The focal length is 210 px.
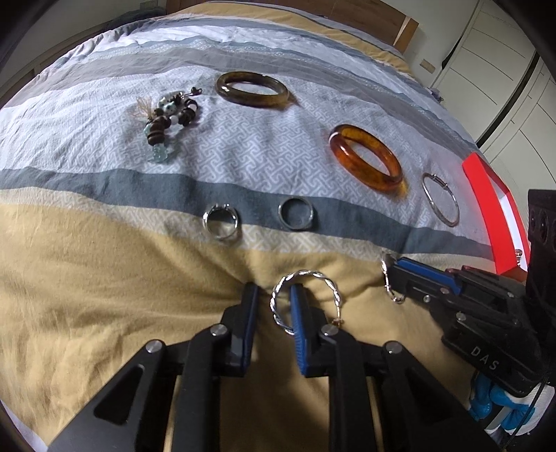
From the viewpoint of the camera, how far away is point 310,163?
5.47 inches

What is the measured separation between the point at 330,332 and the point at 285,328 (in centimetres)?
2.4

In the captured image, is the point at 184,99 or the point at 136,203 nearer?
the point at 136,203

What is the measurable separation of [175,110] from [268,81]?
112 mm

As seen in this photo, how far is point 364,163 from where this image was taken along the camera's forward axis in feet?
0.467

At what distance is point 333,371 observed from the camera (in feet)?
0.201

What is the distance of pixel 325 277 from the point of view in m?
0.104

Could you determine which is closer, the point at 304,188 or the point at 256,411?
the point at 256,411

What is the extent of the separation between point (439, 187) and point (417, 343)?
7.39 inches

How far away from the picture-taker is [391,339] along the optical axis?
0.092 m

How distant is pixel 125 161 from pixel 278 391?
0.155 m

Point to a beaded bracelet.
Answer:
[170, 115]

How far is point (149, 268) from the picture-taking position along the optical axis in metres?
0.085

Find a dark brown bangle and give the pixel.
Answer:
(254, 101)

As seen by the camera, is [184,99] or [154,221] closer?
[154,221]

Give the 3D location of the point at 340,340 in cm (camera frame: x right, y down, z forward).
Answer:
(2.4, 4.0, 7.1)

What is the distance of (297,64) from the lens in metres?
0.264

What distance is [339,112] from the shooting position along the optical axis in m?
0.198

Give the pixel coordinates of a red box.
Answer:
[487,202]

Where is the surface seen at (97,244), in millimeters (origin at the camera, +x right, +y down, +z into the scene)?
(-91, 6, 81)
